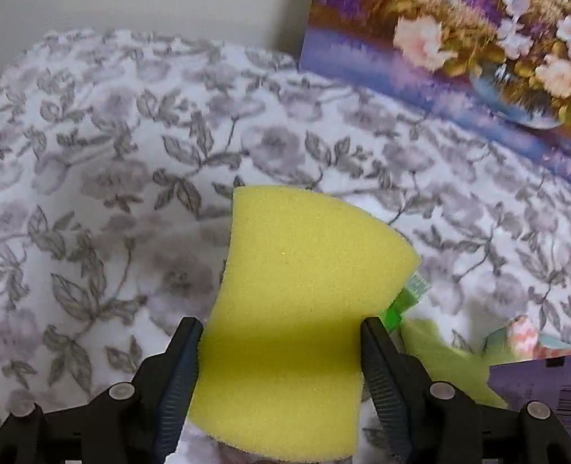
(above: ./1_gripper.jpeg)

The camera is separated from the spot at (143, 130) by 358 millimetres.
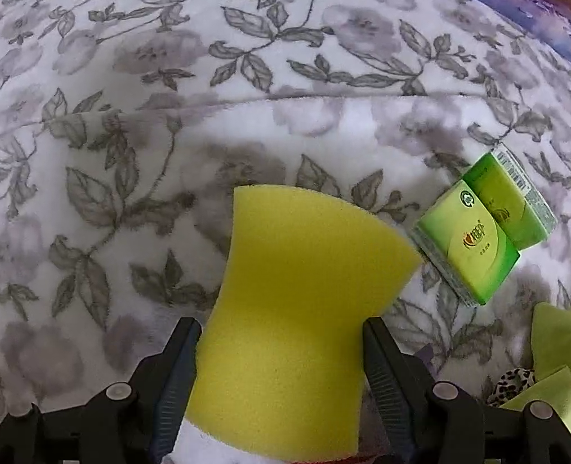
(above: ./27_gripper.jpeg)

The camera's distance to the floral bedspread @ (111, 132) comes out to 203 millimetres.
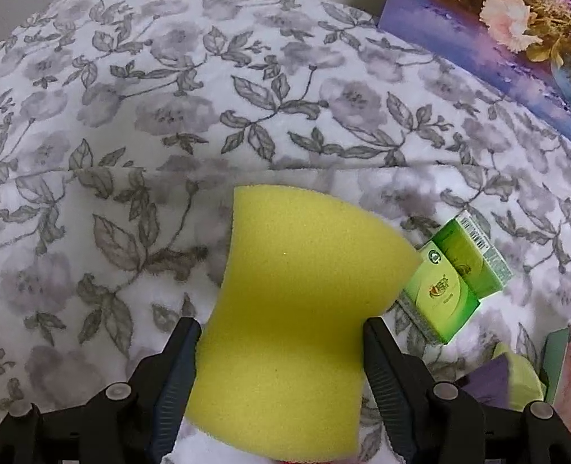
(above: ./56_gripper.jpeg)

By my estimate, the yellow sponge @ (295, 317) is 113 millimetres from the camera.
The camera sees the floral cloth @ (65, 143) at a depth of 268 millimetres.
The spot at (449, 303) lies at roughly 224 millimetres from the camera.
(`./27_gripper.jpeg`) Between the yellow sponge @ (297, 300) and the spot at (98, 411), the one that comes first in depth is the spot at (98, 411).
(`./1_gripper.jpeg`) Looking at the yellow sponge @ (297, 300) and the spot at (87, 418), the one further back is the yellow sponge @ (297, 300).
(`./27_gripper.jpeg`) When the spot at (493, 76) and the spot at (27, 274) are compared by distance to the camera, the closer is the spot at (27, 274).
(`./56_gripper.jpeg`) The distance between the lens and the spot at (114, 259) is 233 millimetres.
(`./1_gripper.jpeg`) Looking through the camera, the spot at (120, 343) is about 243 millimetres away.
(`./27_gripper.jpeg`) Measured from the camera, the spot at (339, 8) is 264 millimetres away.
